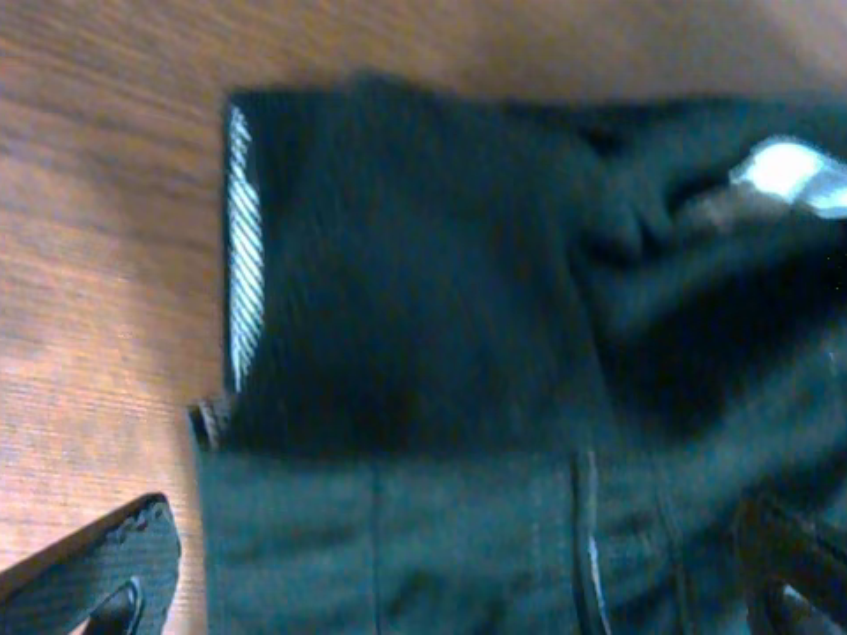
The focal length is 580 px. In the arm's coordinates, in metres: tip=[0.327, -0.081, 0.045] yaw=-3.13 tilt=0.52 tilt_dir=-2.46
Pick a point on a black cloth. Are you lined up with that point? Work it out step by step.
Black cloth: at (443, 493)
Where the gripper would land: (362, 420)
Gap right in the picture ≈ 0.023 m
Gap up in the picture ≈ -0.023 m
Picture right, in the arm's axes = (cos(yaw), sin(yaw)) = (cos(-3.13), sin(-3.13)) = (-1.000, -0.012)
Picture up, in the arm's axes = (-sin(yaw), cos(yaw)) = (0.012, -1.000)
Move = gap right × picture right + gap up × picture up = 0.023 × (-1.000, -0.012) + (-0.023) × (0.012, -1.000) = (-0.023, 0.023) m
Target = tip + move = (0.327, -0.081) + (-0.023, 0.023) = (0.304, -0.058) m
Length of the move = √((-0.023)² + 0.023²) = 0.033 m
Lined up (within 0.02 m)? 0.033 ≥ 0.02, so no
